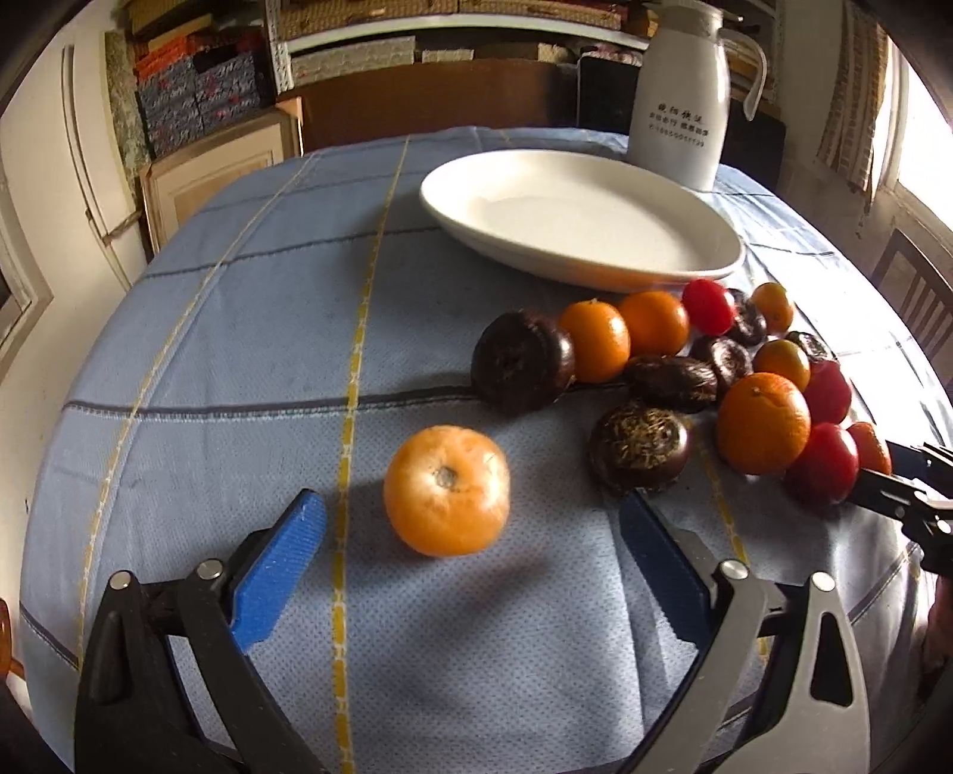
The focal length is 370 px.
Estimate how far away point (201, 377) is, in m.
0.177
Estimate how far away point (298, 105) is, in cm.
76.1
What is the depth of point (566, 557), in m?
0.118
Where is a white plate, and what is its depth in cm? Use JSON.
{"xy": [577, 218], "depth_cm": 27.3}
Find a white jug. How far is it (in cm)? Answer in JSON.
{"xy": [663, 106], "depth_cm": 31.5}
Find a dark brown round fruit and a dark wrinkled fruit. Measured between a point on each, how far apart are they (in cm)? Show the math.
Dark brown round fruit: at (676, 383), depth ≈ 13.4 cm
Dark wrinkled fruit: at (524, 361), depth ≈ 14.3 cm
Gap across the image ≈ 6.4 cm
Depth gap = 14.3 − 13.4 = 0.9 cm
Distance = √(gap across the image² + depth gap²) = √(6.4² + 0.9²) = 6.5 cm
